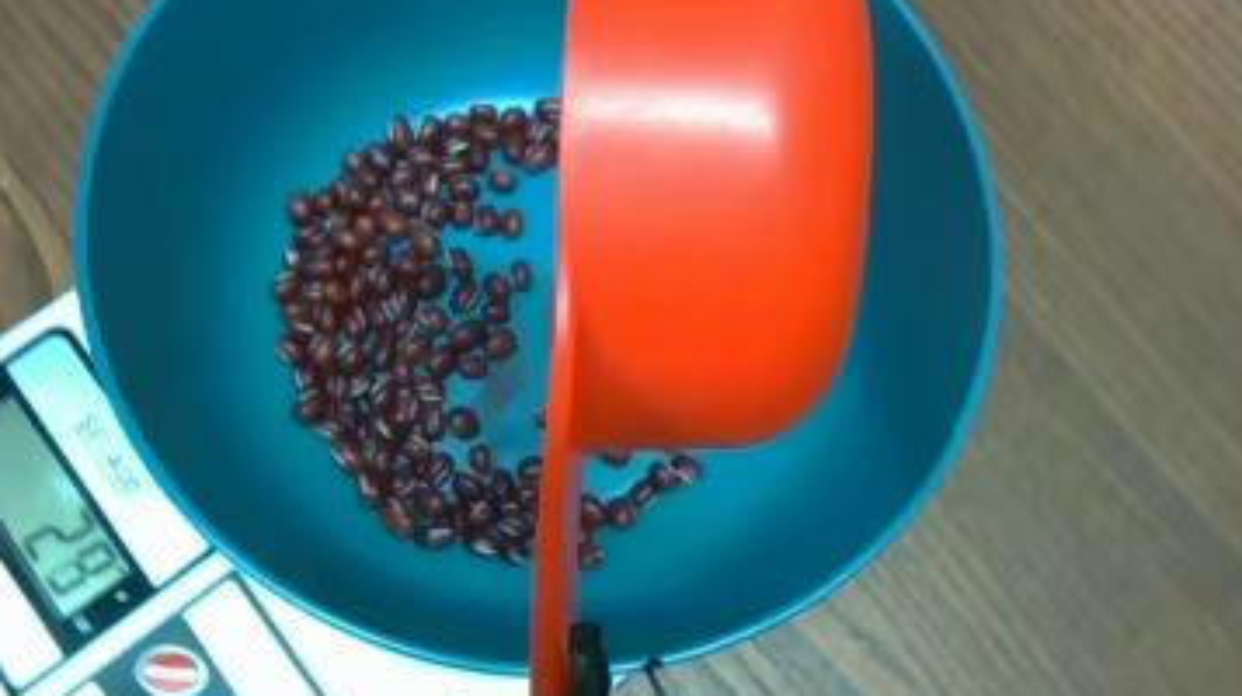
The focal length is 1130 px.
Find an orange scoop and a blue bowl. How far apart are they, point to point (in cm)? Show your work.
Orange scoop: at (714, 200), depth: about 10.3 cm
Blue bowl: at (367, 5), depth: about 24.8 cm
Difference across the image: about 9.1 cm
Depth difference = 24.8 - 10.3 = 14.5 cm
Distance = sqrt(difference across the image^2 + depth difference^2) = sqrt(9.1^2 + 14.5^2) = 17.1 cm
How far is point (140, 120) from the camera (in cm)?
21.1
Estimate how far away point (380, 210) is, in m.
0.263
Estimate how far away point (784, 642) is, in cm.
28.9
